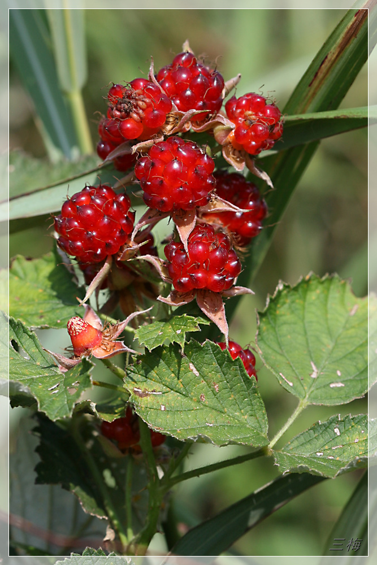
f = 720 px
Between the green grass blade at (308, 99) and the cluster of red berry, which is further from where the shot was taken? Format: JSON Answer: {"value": "green grass blade"}
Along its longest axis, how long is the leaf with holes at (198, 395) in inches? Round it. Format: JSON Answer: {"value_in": 1}
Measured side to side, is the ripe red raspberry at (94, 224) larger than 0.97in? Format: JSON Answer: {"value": false}
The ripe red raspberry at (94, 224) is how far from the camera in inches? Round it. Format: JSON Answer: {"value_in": 5}
